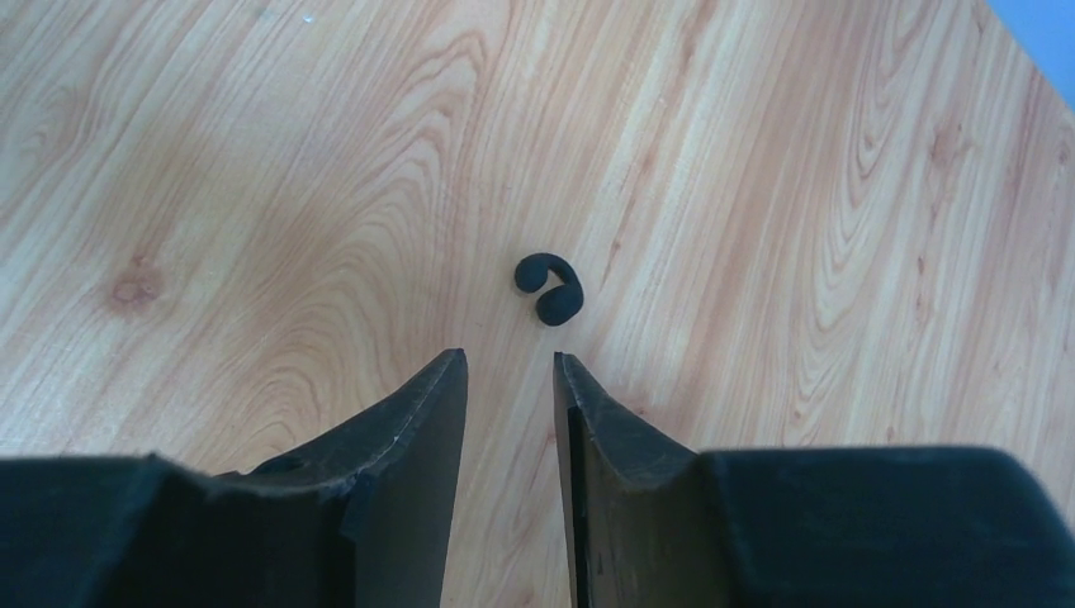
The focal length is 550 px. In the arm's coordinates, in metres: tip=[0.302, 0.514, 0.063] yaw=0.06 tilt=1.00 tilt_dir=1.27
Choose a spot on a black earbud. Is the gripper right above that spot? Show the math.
Black earbud: pixel (560, 303)
Where the gripper would land: (455, 356)
Gap right in the image ≈ 0.038 m
Gap up in the image ≈ 0.019 m
Image right, in the arm's axes = (cos(yaw), sin(yaw)) = (cos(0.06), sin(0.06)) = (0.998, 0.060)
Image up, in the arm's axes = (-sin(yaw), cos(yaw)) = (-0.060, 0.998)
Move = gap right × image right + gap up × image up = 0.038 × (0.998, 0.060) + 0.019 × (-0.060, 0.998) = (0.037, 0.021) m
New position = tip + move = (0.302, 0.514) + (0.037, 0.021) = (0.339, 0.535) m
Distance to move = √(0.037² + 0.021²) = 0.043 m
Lined up (within 0.02 m)? 0.043 ≥ 0.02, so no
